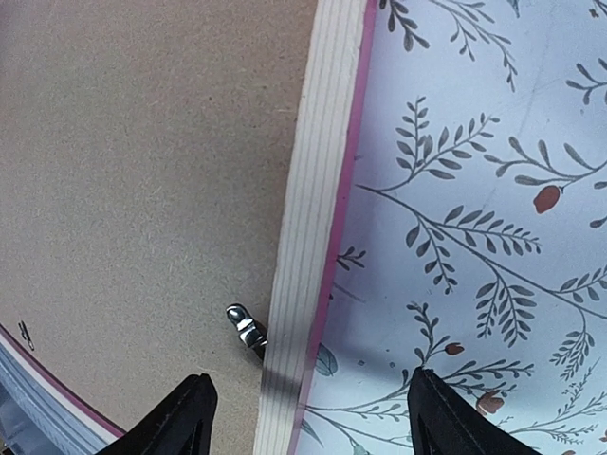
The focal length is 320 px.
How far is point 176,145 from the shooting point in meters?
0.12

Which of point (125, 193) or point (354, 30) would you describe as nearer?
point (354, 30)

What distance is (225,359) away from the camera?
127 millimetres

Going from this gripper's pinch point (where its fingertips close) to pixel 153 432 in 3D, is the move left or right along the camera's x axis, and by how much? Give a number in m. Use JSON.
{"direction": "left", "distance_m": 0.037}

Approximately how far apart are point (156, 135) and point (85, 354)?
0.15 m

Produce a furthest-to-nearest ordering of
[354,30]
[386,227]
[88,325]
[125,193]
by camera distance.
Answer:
[88,325]
[125,193]
[386,227]
[354,30]

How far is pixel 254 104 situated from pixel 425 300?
89mm

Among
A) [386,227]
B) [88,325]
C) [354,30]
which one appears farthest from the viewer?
[88,325]

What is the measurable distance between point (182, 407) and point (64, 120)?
0.16m

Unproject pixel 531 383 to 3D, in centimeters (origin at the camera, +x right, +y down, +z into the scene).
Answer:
(8.7, 6.1, 9.3)

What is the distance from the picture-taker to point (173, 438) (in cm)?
6.4

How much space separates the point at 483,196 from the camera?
9.1 centimetres

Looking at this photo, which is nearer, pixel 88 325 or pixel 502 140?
pixel 502 140

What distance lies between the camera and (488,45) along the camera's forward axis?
0.267 feet

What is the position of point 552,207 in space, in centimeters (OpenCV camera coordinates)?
(8.0, -0.6, 8.4)

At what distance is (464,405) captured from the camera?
0.07 meters

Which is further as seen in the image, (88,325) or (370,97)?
(88,325)

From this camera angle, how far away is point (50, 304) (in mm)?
166

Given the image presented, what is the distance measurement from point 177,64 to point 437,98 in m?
0.10

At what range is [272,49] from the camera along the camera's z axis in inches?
4.00

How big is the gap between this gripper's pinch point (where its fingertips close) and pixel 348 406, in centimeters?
3.4

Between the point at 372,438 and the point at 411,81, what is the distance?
138 mm

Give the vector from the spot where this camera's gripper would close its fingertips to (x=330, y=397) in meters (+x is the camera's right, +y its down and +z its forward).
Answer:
(0.009, 0.017, 0.024)

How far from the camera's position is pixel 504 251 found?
0.09m

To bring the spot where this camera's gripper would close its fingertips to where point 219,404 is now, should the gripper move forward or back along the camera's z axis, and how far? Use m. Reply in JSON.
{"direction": "forward", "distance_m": 0.039}

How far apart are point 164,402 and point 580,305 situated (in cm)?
13.8

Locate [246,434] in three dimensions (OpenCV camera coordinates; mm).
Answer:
(-29, 101, 133)
